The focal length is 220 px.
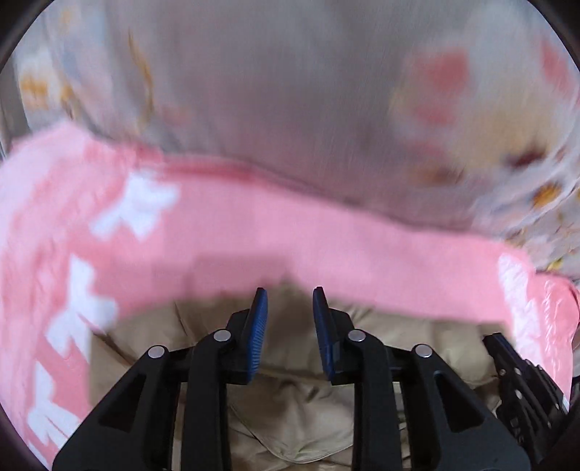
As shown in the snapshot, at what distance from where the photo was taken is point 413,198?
0.608 ft

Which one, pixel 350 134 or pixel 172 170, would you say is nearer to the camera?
pixel 350 134

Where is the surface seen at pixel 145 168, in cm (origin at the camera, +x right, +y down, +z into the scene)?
(-18.5, -8.5, 23.4)

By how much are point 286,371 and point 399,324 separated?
0.369ft

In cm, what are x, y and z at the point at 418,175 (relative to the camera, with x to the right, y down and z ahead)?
(10.5, -4.8, 15.6)

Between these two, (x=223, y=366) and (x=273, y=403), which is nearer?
(x=223, y=366)

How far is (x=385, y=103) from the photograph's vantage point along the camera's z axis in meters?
0.11

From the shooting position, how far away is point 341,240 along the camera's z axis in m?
0.23

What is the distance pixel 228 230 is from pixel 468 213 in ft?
0.82

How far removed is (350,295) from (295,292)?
0.05 meters

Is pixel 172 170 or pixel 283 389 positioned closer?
pixel 283 389

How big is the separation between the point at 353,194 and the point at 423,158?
0.281 feet

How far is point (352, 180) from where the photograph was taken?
19.3 cm

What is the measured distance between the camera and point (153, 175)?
0.23 metres

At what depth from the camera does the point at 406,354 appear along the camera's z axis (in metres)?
0.07

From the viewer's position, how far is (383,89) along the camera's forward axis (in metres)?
0.10

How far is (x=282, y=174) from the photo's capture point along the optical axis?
0.22 metres
